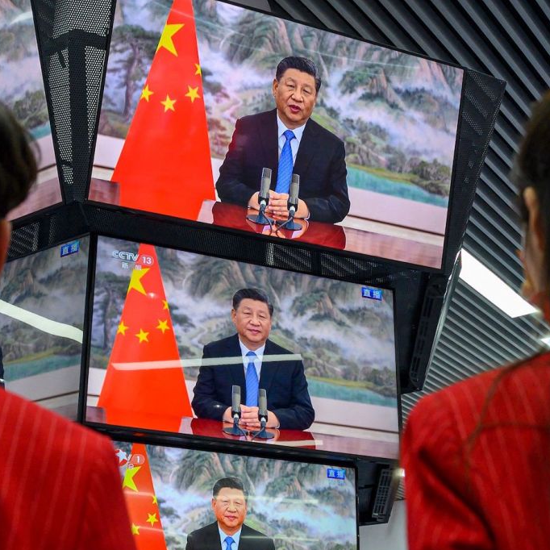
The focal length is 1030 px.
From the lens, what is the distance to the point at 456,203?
17.5ft

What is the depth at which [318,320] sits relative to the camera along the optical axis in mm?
4989

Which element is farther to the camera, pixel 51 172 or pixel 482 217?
pixel 482 217

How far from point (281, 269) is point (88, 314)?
103 cm

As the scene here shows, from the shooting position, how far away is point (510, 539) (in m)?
1.04

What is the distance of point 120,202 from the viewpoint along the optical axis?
446 cm

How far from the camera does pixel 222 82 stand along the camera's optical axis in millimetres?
4881

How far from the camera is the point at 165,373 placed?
4468 millimetres

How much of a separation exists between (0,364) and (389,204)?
80.3 inches

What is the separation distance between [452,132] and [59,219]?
210 cm

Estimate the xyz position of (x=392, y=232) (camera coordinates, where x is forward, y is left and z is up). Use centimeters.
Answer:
(513, -58, 21)

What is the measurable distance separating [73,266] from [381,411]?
1.65m

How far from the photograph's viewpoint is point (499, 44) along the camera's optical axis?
735cm

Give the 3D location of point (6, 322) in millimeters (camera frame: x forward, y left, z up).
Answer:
(4674, 1237, -217)

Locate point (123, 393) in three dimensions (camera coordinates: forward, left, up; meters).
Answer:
(4.33, 0.64, -0.51)

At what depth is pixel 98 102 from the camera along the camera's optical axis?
14.7 ft

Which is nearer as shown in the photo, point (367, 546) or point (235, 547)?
point (235, 547)

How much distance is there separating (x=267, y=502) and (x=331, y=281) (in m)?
1.15

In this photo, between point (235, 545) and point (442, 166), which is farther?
point (442, 166)

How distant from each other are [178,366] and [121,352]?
279mm

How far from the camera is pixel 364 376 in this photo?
5.02 metres

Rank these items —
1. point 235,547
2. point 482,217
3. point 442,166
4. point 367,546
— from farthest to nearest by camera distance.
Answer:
point 367,546 > point 482,217 > point 442,166 > point 235,547

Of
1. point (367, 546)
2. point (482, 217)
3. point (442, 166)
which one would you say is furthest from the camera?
point (367, 546)
